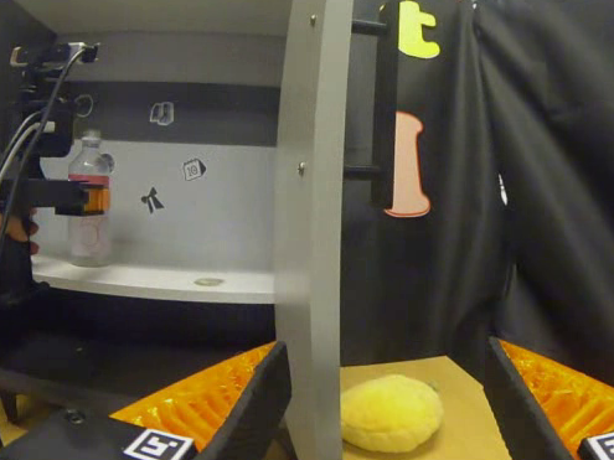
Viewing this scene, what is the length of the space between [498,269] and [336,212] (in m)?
0.99

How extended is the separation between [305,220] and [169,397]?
0.419ft

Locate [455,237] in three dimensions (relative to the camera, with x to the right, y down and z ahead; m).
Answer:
(0.399, 0.029, 1.017)

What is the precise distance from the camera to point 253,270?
0.69 meters

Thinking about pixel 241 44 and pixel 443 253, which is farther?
pixel 443 253

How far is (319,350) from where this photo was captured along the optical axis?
212mm

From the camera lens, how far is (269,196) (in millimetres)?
684

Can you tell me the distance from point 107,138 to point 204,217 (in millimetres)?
235

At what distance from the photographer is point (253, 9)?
49.9 centimetres

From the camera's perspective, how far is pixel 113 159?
0.63 metres

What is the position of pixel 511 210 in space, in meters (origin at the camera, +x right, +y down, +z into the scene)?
(0.572, -0.053, 1.007)

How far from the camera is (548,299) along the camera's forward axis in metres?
0.88

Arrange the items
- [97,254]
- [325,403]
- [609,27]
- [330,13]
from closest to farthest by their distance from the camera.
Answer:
[330,13] → [325,403] → [97,254] → [609,27]

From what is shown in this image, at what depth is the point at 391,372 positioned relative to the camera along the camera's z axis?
0.93m

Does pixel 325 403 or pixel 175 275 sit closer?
pixel 325 403

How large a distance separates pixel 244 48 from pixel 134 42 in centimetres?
20.7

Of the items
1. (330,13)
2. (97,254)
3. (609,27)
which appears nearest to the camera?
(330,13)

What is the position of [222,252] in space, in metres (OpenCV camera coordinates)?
(-0.149, 0.047, 0.688)

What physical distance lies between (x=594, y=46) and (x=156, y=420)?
1072 mm

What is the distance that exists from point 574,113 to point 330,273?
0.91 m

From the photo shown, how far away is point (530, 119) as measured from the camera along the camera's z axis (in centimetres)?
91.5

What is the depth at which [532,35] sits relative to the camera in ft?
2.81

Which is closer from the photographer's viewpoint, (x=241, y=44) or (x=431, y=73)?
(x=241, y=44)
